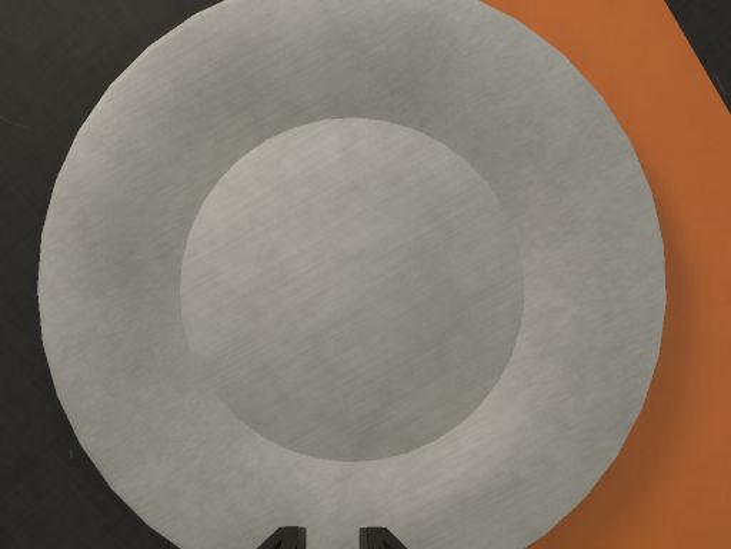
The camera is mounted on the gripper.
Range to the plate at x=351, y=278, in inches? 11.2 in.
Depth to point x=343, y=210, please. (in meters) 0.283 m.
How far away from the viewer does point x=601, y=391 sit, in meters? 0.276 m.
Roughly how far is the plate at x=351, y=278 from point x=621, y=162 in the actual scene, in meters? 0.125 m.
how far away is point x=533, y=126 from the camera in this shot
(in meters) 0.272 m.
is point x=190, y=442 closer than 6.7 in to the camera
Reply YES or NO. NO.
